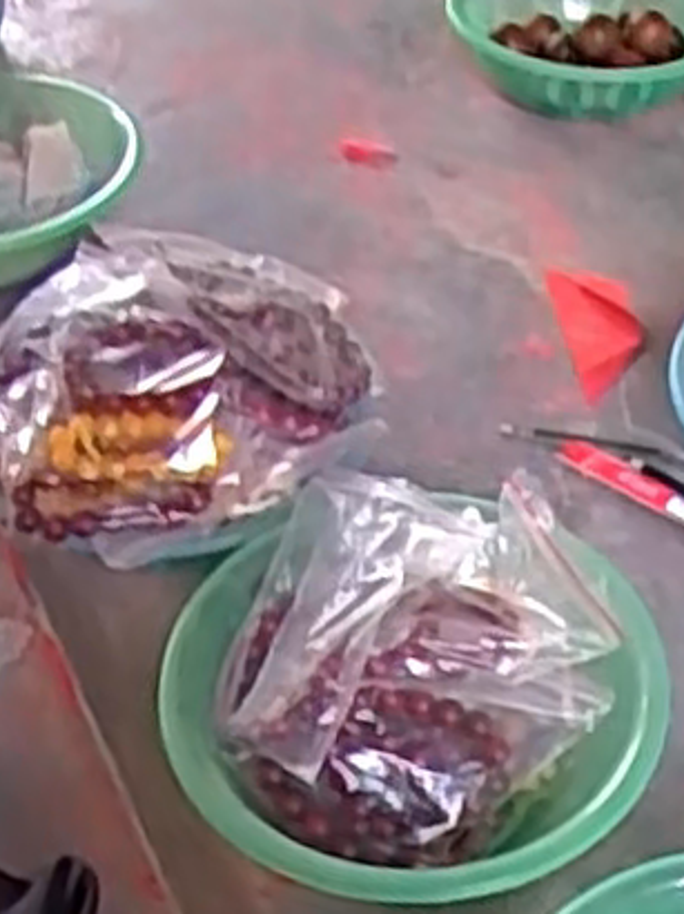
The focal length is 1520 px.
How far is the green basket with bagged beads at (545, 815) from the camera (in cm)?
74.1
